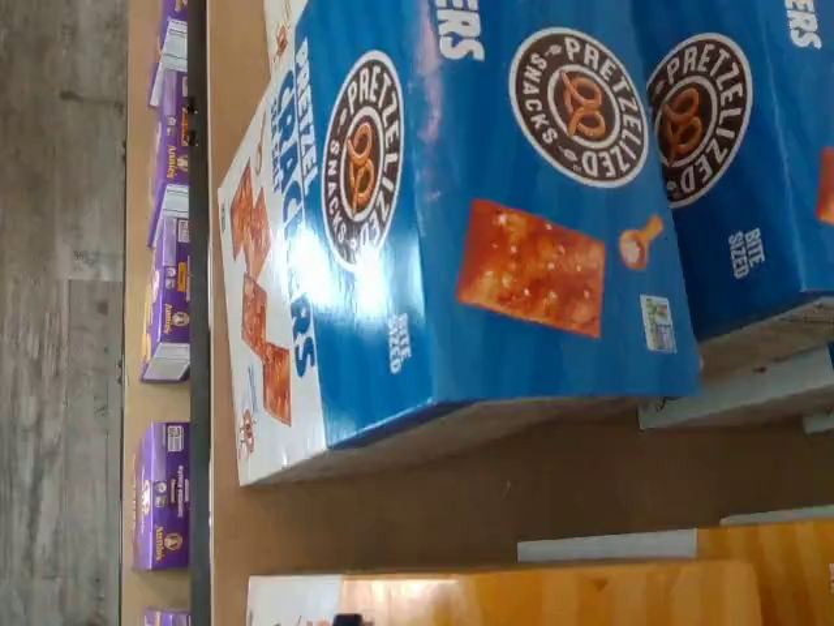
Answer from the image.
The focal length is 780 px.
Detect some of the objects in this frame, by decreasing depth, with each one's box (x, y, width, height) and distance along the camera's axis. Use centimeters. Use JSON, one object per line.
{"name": "purple snack box", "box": [149, 0, 39, 108], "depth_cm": 92.5}
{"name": "purple snack box", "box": [149, 70, 40, 176], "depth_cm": 84.7}
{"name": "purple snack box", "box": [141, 216, 49, 166], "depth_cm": 82.7}
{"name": "purple snack box", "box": [133, 423, 57, 147], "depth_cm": 75.9}
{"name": "blue pretzel cracker box", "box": [639, 346, 195, 83], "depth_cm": 34.6}
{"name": "blue pretzel cracker box", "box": [635, 0, 199, 374], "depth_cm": 24.3}
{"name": "orange cracker box", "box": [519, 507, 315, 119], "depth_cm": 23.2}
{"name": "blue pretzel cracker box", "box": [219, 0, 479, 484], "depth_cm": 16.9}
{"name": "orange cracker box", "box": [248, 561, 514, 65], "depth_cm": 16.7}

